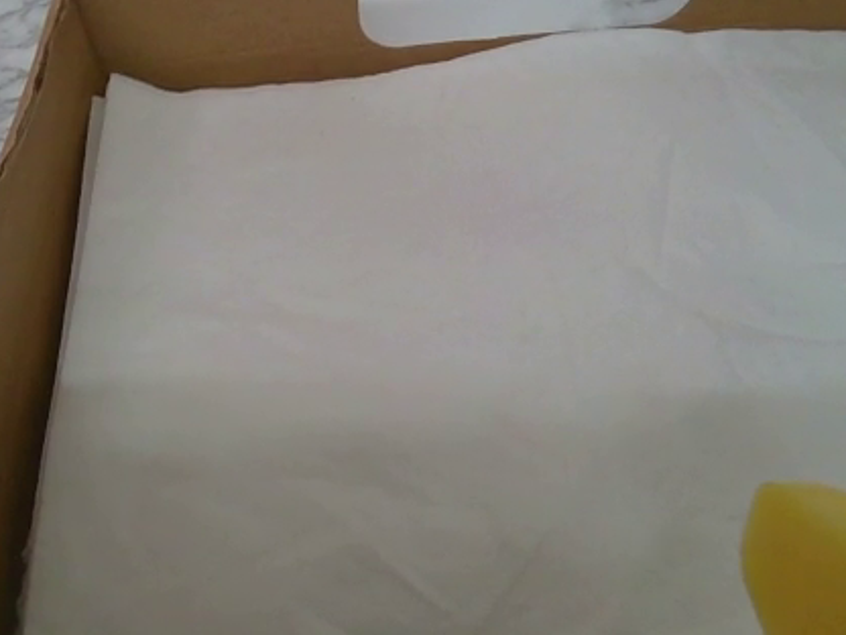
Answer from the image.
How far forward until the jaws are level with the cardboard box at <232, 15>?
Looks like 10.8 centimetres.
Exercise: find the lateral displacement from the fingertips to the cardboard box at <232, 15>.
2.7 centimetres to the left, approximately.
